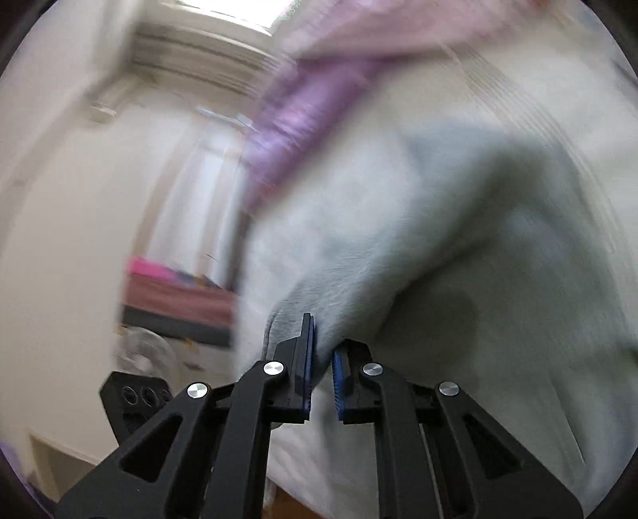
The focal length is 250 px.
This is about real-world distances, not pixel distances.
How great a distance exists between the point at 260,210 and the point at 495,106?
79.4cm

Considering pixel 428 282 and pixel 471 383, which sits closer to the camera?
pixel 471 383

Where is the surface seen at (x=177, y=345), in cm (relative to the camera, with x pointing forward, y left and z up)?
(119.3, 80.3, -49.4)

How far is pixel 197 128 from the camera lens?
2200 millimetres

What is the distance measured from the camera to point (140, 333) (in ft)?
3.376

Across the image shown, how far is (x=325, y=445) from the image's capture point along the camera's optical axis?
12.66 inches

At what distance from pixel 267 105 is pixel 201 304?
3.712 ft

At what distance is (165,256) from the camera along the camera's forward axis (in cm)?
166.9

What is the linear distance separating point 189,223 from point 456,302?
2.084 meters

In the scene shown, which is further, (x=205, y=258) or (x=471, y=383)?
(x=205, y=258)

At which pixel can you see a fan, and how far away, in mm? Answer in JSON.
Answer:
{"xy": [144, 355], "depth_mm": 987}

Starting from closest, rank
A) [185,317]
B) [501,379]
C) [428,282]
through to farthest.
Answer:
[501,379]
[428,282]
[185,317]

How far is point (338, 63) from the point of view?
17.70 inches

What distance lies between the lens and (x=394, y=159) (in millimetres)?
361

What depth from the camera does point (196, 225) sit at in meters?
1.907

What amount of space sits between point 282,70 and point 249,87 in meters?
2.300

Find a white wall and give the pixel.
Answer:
(80,199)

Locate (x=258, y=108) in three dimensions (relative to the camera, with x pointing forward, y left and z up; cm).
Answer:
(98.0, 27.8, 70.9)

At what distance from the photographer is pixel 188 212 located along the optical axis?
189.9 cm
